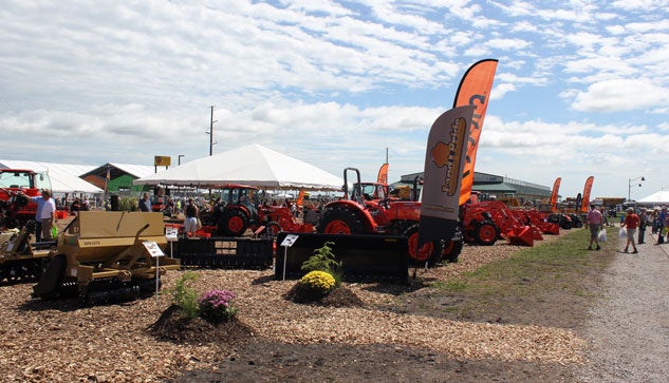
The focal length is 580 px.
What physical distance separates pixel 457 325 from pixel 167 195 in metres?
32.5

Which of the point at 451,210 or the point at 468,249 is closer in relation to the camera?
the point at 451,210

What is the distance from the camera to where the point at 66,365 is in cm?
521

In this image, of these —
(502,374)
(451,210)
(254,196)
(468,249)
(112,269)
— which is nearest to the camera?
(502,374)

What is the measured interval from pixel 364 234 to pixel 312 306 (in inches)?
147

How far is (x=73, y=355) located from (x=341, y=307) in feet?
12.2

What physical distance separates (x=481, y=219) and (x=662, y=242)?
1134cm

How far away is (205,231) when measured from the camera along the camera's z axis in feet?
64.7

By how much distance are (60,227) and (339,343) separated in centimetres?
2016

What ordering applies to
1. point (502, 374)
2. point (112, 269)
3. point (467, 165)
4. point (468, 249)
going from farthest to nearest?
point (468, 249), point (467, 165), point (112, 269), point (502, 374)

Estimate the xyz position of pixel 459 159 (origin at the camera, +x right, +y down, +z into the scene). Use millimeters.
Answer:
(2168, -551, 10070)

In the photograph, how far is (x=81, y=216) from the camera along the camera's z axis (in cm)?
838

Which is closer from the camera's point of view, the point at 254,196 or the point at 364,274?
the point at 364,274

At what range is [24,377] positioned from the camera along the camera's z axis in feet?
16.0

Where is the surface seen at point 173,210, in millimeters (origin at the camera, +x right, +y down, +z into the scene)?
(-10081, 1194, 36344)

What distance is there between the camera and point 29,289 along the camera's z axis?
9164 millimetres

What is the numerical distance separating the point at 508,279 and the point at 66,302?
27.1 feet

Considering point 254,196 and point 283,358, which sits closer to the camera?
point 283,358

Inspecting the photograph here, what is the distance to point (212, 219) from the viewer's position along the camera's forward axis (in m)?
20.4

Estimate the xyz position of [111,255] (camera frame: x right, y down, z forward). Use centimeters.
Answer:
(-343, 99, 891)

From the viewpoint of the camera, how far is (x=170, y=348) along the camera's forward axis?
5836mm

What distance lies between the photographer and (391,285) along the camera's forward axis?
10336 millimetres

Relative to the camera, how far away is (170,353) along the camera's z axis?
5664 millimetres
